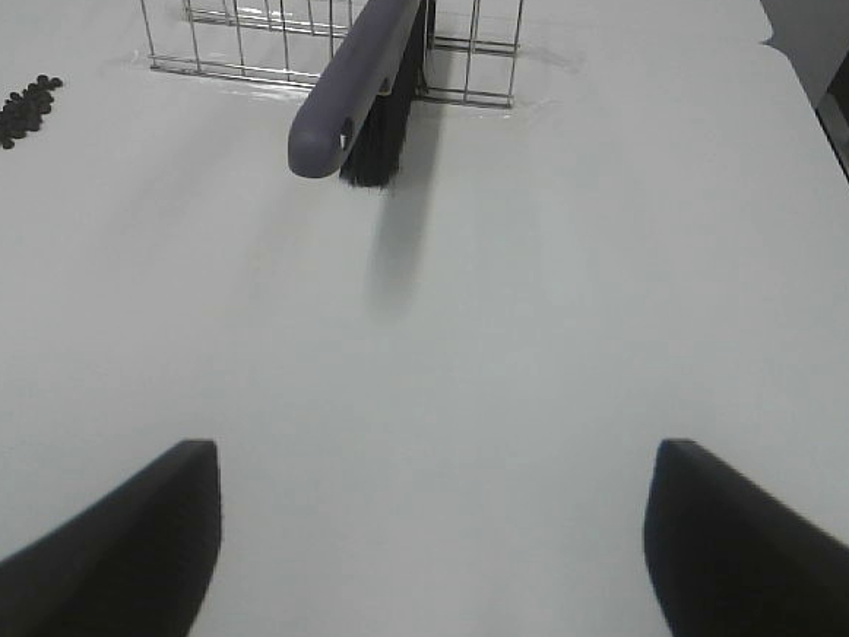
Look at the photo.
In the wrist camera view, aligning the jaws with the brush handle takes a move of 3.3 cm to the left and 4.9 cm up.
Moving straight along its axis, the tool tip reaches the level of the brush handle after 32.3 cm.
